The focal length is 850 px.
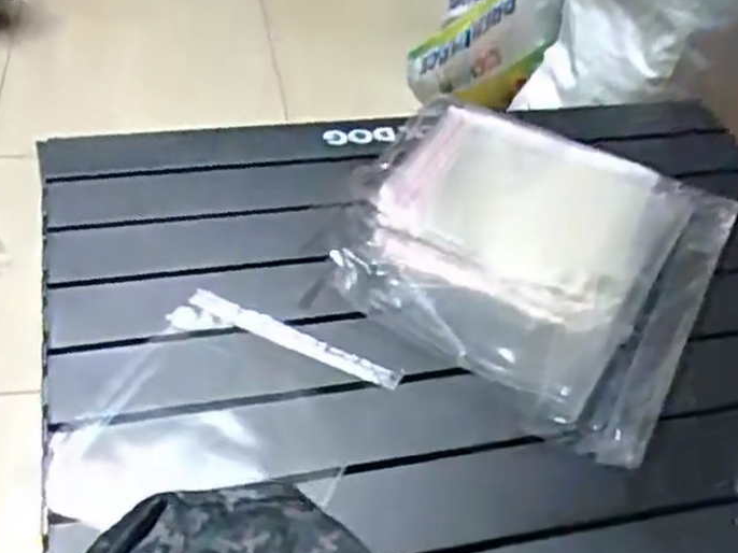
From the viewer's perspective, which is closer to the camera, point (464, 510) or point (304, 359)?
point (464, 510)

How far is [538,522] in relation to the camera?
460 mm

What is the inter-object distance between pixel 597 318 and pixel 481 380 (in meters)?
0.10

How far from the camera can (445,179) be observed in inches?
25.23

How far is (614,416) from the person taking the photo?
1.660ft

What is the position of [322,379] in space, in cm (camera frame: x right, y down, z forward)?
(-2.8, 6.2, 51.5)

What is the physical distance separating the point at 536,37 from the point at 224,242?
0.75 m

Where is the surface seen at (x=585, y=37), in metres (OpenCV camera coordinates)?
(0.246, -0.272, 0.983)

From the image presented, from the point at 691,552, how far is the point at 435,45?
1.26 meters

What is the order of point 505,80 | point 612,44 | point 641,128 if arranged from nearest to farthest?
point 641,128 → point 612,44 → point 505,80

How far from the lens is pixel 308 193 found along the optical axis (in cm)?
65.2

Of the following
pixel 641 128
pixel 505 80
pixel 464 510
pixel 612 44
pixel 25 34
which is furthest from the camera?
pixel 25 34

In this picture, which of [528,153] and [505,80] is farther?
[505,80]

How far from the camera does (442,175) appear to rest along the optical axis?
2.113 ft

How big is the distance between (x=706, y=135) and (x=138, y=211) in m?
0.51

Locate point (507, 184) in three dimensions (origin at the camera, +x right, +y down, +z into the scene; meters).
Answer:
(0.106, -0.071, 0.659)

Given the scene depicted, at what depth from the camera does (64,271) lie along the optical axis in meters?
0.56

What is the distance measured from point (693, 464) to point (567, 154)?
306 mm

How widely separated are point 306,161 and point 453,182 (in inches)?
4.89

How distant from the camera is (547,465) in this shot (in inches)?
19.08

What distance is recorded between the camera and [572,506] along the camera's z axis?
466 millimetres

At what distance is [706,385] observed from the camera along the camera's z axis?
0.55m
